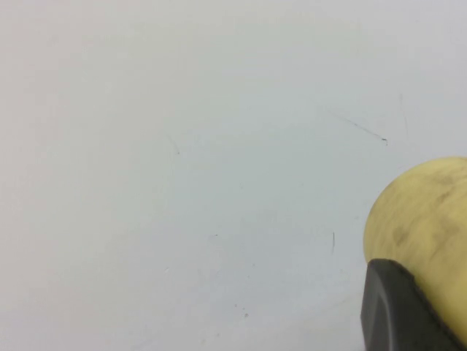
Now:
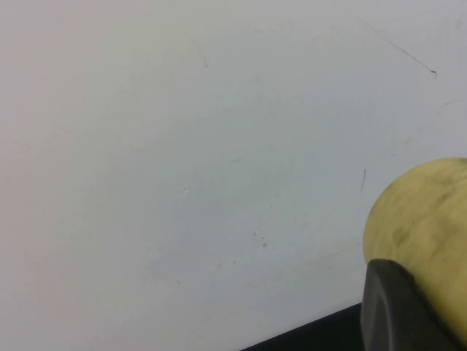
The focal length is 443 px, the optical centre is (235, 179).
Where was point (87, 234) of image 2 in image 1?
[68, 324]
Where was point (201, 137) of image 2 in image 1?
[175, 218]
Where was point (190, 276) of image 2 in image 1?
out of view
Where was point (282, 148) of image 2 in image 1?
[252, 220]
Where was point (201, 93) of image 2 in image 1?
[172, 177]
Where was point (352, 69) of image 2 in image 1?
[309, 142]
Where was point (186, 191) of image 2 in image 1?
[164, 270]
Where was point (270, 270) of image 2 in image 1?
[251, 339]
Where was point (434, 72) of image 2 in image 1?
[385, 140]
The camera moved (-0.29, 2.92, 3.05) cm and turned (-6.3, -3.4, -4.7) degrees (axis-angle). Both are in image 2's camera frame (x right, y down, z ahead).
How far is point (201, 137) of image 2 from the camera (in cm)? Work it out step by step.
Match in image 1: (175, 218)
Lens distortion: small
Corrected for the turn = (175, 218) rotated by (6.3, 3.4, 4.7) degrees = (201, 165)
Parallax in y = 165 - 137 = 28 px
Pixels from centre = 165 - 179 = -14 px
Depth = (focal length * move down - pixels from centre * move ahead) / parallax = (443 * 2.92 - (-14) * 3.05) / 28 = (1293.56 - (-42.7)) / 28 = 1336.26 / 28 = 47.7 cm
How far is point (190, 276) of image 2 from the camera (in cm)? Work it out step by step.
Match in image 1: out of view, so can't triangulate
Depth ≈ 53.9 cm
